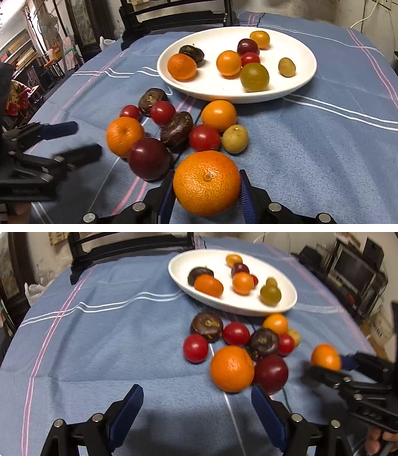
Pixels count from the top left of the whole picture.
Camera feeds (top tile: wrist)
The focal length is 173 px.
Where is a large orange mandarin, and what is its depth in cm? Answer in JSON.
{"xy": [206, 182], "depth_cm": 9.4}
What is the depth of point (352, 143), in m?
0.145
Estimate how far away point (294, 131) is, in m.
0.171
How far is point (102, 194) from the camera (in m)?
0.154
